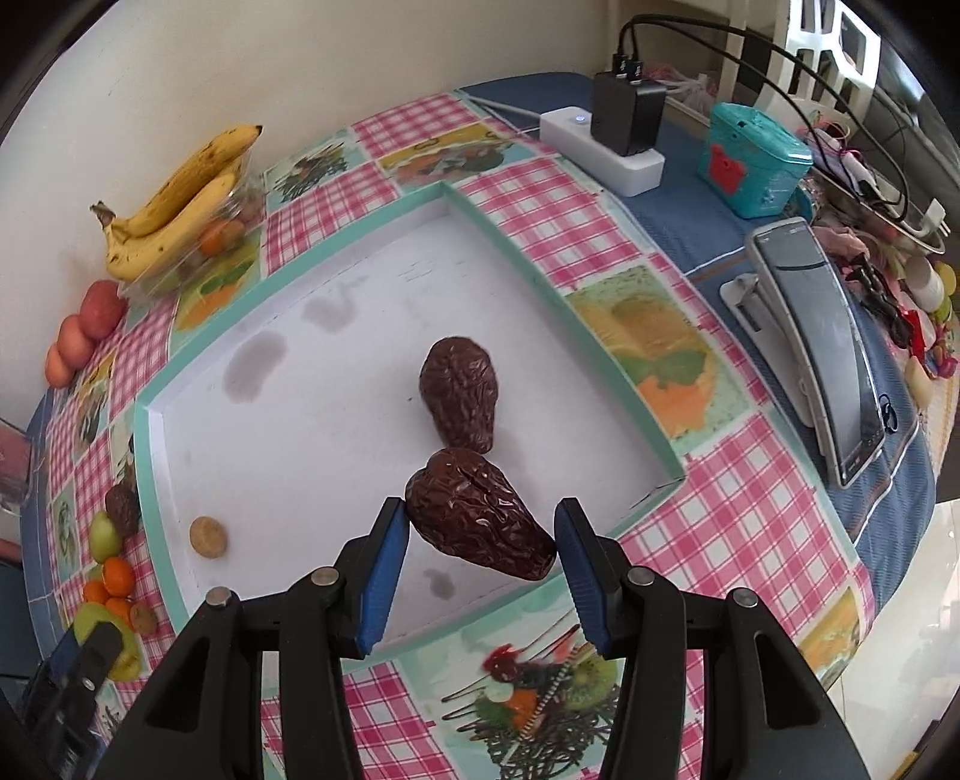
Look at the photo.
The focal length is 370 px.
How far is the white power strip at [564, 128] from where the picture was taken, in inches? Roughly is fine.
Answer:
about 9 inches
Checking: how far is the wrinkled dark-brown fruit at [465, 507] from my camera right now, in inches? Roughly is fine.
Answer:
about 4 inches
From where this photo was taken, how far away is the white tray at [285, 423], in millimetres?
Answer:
about 200 millimetres
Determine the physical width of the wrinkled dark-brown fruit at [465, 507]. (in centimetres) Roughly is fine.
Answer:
about 3 centimetres
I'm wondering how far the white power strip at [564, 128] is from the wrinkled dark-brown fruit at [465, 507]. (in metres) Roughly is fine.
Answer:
about 0.31 metres
